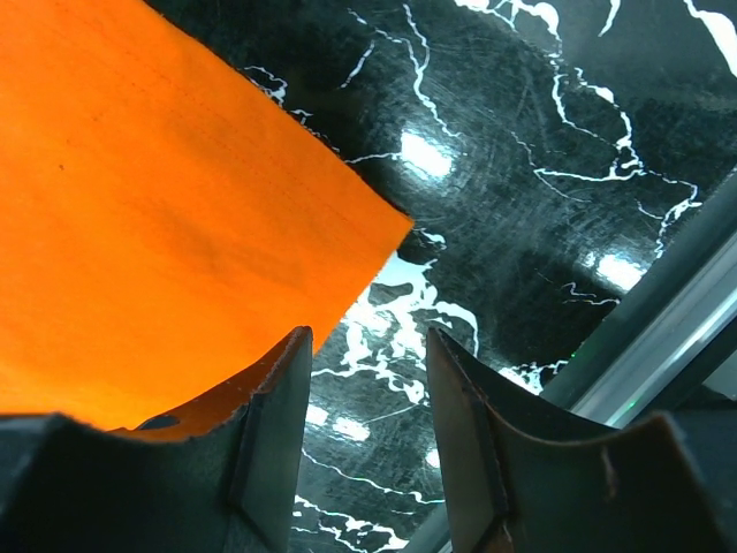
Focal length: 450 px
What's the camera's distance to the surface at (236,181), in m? 0.146 m
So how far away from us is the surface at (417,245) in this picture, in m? 0.166 m
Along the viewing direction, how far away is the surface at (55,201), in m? 0.143 m
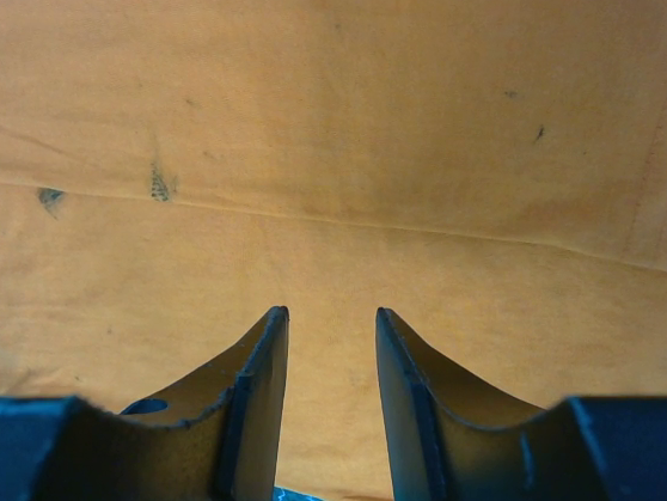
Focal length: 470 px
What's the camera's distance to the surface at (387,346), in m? 0.115 m
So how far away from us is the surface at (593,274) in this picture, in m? 0.149 m
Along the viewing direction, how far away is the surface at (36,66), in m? 0.183 m
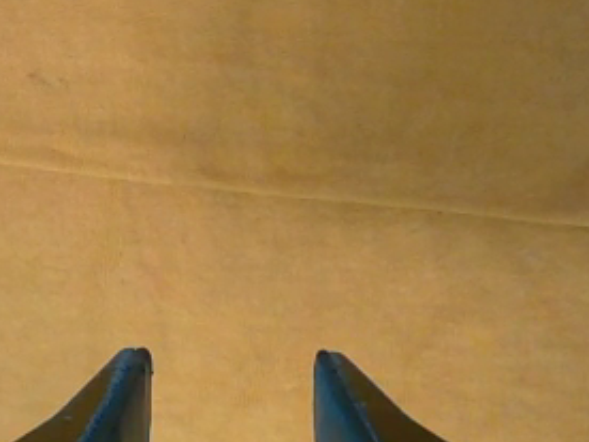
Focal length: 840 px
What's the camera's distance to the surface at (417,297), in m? 0.179 m
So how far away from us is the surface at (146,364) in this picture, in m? 0.139 m
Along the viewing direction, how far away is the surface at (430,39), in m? 0.155 m
